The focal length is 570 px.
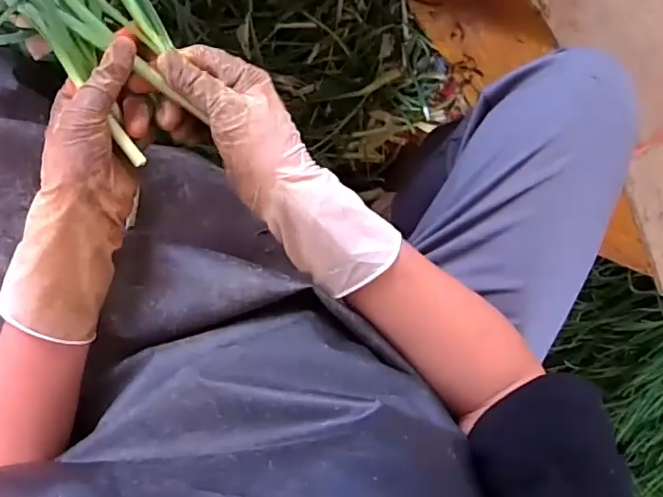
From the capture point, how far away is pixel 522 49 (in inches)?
25.58

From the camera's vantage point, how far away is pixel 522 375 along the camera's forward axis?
1.320 ft

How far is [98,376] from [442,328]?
24.9cm

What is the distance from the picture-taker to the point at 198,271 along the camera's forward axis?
37.9cm

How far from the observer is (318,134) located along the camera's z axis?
0.701 metres

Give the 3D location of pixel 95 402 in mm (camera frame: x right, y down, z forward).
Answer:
(-171, 122, 394)

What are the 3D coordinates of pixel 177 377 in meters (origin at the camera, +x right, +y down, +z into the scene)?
(-0.088, 0.079, 0.325)

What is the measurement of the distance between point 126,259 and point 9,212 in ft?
0.318

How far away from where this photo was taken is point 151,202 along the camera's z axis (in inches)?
17.27

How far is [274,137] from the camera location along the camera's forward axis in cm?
33.7

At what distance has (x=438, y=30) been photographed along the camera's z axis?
2.589 feet

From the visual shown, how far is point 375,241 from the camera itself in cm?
36.4

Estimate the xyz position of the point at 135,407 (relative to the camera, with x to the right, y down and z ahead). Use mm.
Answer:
(-115, 102, 329)

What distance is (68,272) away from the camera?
327mm
